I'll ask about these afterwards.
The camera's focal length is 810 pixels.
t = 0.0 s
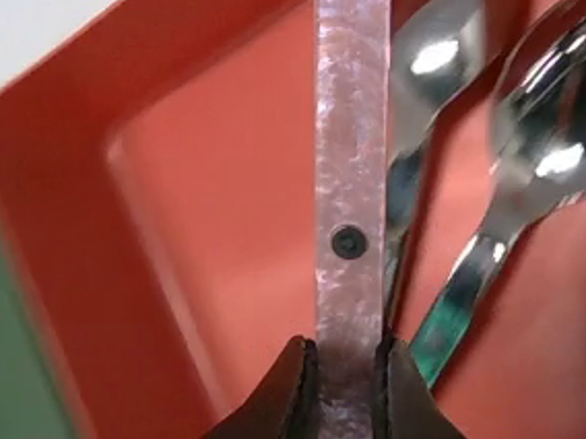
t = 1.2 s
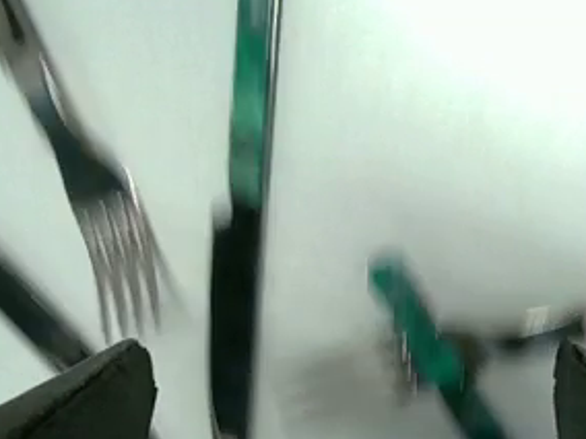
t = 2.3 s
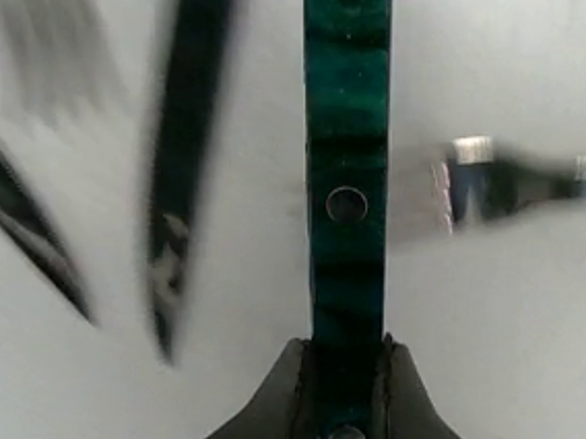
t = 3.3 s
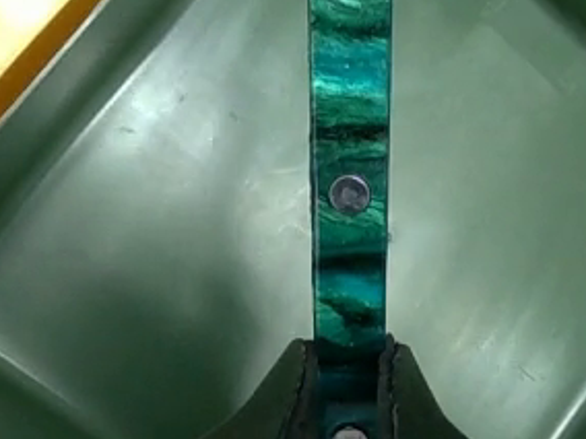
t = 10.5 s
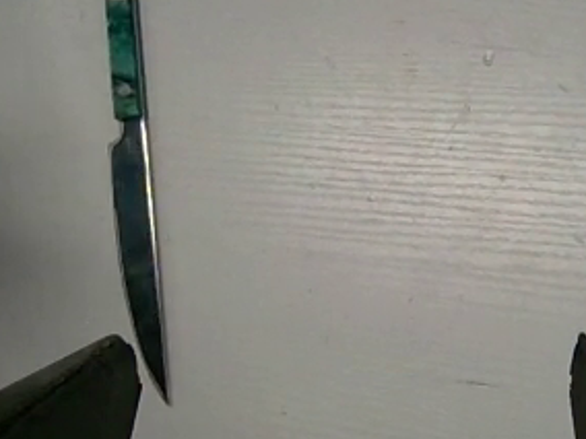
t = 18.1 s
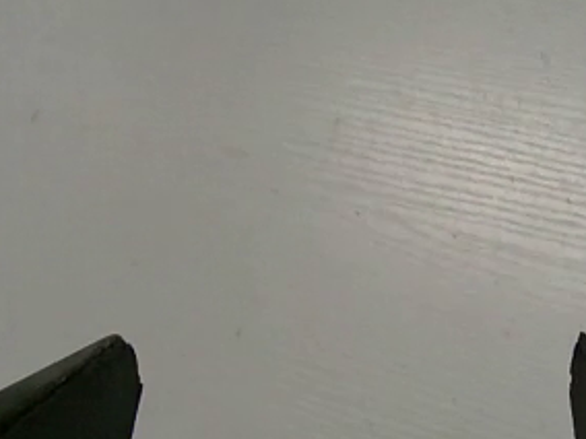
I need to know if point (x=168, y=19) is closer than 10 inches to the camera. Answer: No.
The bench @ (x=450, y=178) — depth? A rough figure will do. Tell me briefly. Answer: It's 13 inches away.
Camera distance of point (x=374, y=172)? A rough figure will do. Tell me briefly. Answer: 13 inches.
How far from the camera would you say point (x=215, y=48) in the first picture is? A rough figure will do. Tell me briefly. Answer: Around 11 inches.
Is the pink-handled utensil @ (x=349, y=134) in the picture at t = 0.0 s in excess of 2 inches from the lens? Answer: Yes.
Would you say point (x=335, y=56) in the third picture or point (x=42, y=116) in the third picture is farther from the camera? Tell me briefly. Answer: point (x=42, y=116) in the third picture
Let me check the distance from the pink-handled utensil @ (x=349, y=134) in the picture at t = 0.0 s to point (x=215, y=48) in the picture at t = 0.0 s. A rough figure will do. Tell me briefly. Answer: About 6 inches, straight-line.
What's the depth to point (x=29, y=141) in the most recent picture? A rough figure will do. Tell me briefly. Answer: About 16 inches from the camera.
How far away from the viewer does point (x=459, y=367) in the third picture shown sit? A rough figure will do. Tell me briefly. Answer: The camera is 9 inches from point (x=459, y=367) in the third picture shown.
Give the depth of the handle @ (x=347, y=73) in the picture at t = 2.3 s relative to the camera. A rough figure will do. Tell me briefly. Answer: Close to 5 inches.
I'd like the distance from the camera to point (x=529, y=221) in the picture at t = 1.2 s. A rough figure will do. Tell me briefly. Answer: Depth: 10 inches.
